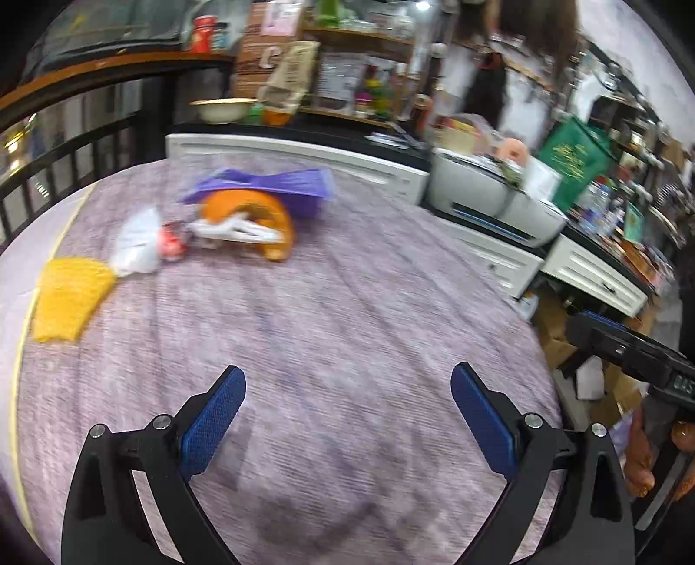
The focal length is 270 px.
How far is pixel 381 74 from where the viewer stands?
0.649 m

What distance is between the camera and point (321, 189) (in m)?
0.248

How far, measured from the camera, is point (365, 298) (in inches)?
8.87

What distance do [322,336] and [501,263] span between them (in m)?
0.717

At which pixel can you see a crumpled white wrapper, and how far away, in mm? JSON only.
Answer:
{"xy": [137, 250], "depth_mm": 181}

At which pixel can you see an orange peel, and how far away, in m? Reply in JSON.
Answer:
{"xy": [261, 217], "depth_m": 0.216}

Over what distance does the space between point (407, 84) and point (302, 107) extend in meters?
0.361

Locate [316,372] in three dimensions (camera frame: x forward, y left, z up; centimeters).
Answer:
(16.4, 2.1, -5.2)

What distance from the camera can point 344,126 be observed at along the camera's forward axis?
0.691 m

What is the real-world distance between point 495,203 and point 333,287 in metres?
0.544

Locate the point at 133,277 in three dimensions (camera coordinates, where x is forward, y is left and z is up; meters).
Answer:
(0.181, 0.193, 0.012)

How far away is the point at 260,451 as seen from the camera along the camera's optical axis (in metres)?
0.118

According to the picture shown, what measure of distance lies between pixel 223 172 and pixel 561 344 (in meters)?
1.338

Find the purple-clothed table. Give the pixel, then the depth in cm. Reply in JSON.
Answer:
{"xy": [348, 313], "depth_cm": 20.8}

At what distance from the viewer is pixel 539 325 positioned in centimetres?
99.3

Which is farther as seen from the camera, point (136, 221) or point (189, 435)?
point (136, 221)

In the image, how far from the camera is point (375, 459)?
12.8 cm

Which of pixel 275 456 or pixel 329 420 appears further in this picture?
pixel 329 420

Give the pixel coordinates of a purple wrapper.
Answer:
(278, 185)

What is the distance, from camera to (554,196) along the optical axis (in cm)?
61.4

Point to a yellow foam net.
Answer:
(67,300)
